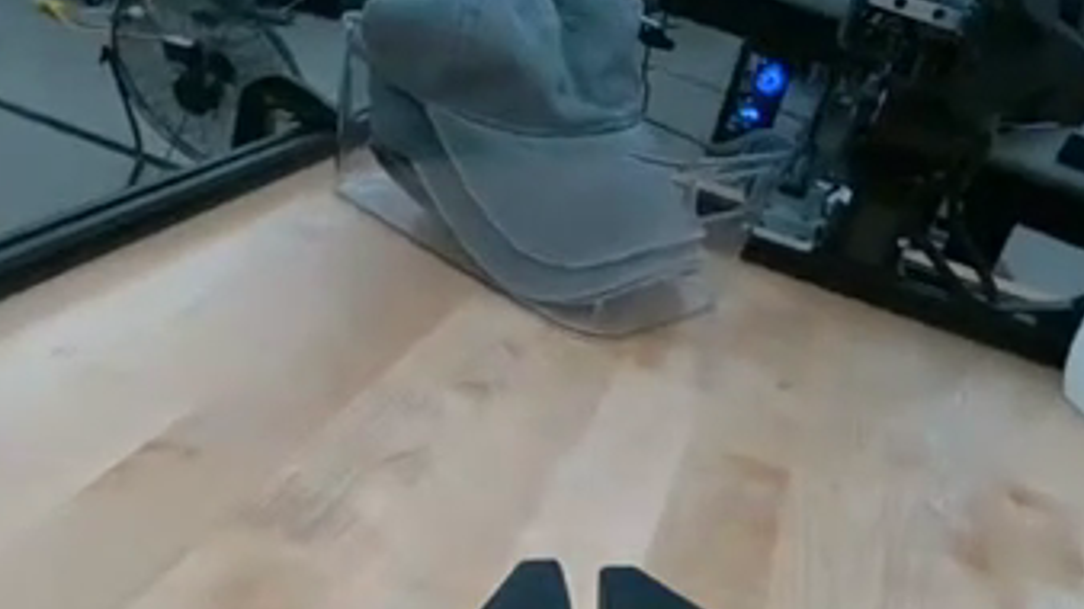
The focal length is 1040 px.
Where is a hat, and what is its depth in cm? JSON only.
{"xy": [508, 46], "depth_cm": 55.8}
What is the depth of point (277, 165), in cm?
65.8
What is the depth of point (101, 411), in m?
0.408
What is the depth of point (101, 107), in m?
2.953
